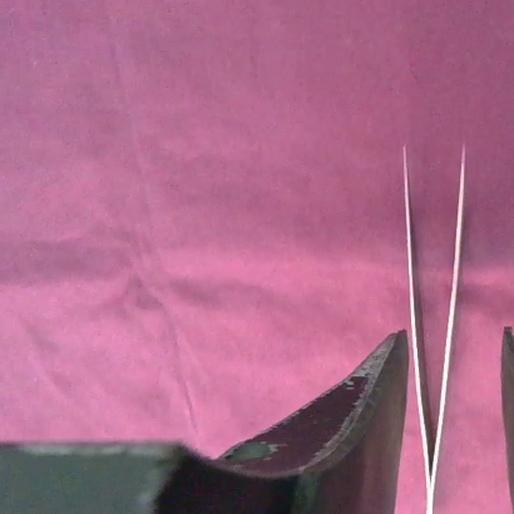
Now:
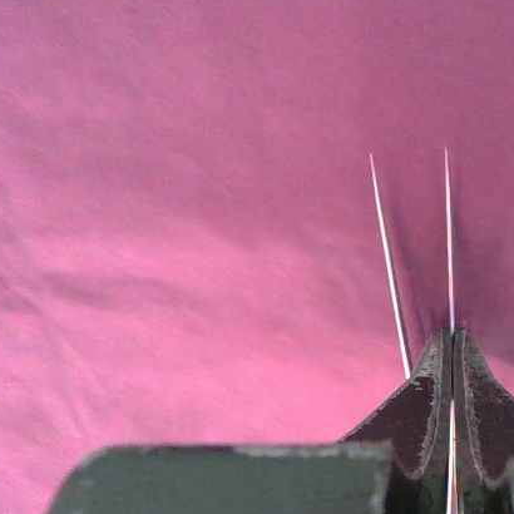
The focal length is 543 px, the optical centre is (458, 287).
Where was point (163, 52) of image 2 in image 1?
[273, 105]
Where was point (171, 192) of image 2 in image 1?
[272, 215]
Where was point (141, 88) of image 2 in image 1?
[254, 133]
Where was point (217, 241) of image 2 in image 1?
[306, 256]
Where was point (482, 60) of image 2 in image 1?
out of view
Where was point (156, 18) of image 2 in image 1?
[269, 79]
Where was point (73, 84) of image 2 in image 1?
[204, 130]
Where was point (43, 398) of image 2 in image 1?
[162, 380]
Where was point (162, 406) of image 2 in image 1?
[254, 392]
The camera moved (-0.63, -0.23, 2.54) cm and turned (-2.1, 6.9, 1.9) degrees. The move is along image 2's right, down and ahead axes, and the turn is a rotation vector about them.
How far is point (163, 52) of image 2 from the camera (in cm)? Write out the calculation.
Match in image 1: (273, 105)
Lens distortion: small
With the camera's turn undone = (273, 105) rotated by (2.1, -6.9, -1.9) degrees = (187, 80)
Disparity in y = 80 - 52 = 28 px
Pixels from centre = 80 - 287 = -207 px
Depth = (focal length * move down - pixels from centre * move ahead) / disparity = (543 * (-0.23) - (-207) * 2.54) / 28 = (-124.89 - (-525.78)) / 28 = 400.89 / 28 = 14.3 cm
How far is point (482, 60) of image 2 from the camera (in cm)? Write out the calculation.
Match in image 1: out of view, so can't triangulate
Depth by eye ≈ 12.7 cm
